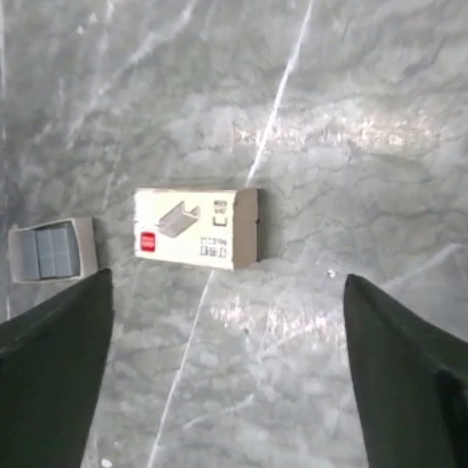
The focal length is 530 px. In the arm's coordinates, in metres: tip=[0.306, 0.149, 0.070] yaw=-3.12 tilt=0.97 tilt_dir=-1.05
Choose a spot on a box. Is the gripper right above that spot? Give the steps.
Box: at (203, 227)
Spot straight below the gripper: (328, 261)
Gap right in the picture ≈ -0.046 m
Gap up in the picture ≈ 0.012 m
Picture right, in the arm's axes = (cos(yaw), sin(yaw)) = (cos(-3.12), sin(-3.12)) = (-1.000, -0.022)
Picture up, in the arm's axes = (-sin(yaw), cos(yaw)) = (0.022, -1.000)
Move = gap right * picture right + gap up * picture up = -0.046 * (-1.000, -0.022) + 0.012 * (0.022, -1.000) = (0.046, -0.011) m
Goal = tip + move = (0.306, 0.149) + (0.046, -0.011) = (0.352, 0.138) m
Length of the move = sqrt(0.046^2 + (-0.011)^2) = 0.047 m
Lined up (within 0.02 m)? 0.047 >= 0.02, so no
